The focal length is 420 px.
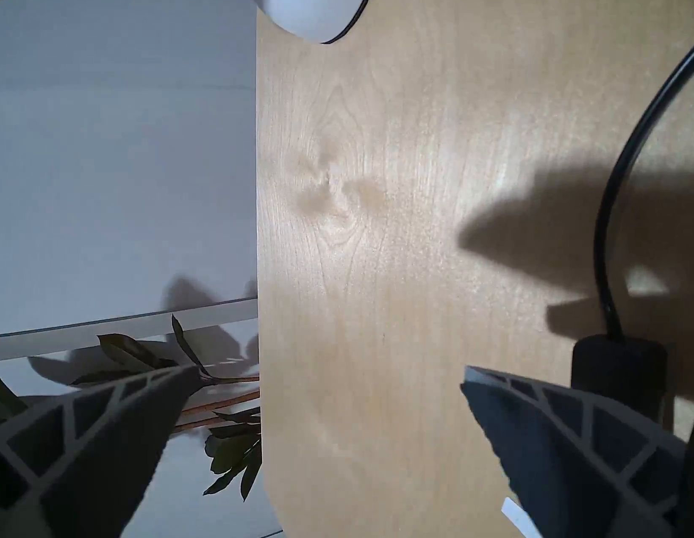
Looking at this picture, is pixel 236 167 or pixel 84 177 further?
pixel 236 167

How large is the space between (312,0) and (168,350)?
1.348 m

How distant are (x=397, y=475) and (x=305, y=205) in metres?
0.198

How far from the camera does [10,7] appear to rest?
0.909m

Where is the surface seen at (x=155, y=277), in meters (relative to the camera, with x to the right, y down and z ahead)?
(-0.689, 0.032, 1.443)

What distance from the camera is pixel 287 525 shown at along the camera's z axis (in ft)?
1.611

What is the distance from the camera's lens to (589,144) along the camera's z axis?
12.2 cm

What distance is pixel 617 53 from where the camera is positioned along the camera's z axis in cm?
10.8

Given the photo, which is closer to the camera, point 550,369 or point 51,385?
point 550,369

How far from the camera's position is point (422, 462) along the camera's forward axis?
22.4cm

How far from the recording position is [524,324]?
0.506 feet

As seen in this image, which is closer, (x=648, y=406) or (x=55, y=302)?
(x=648, y=406)

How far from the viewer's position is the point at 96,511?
6.8cm

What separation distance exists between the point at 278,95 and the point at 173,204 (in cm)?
121.7

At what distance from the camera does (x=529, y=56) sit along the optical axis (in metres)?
0.135

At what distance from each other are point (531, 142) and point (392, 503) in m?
0.232

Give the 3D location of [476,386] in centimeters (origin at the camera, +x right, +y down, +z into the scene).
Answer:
(3.4, 3.1, 10.6)
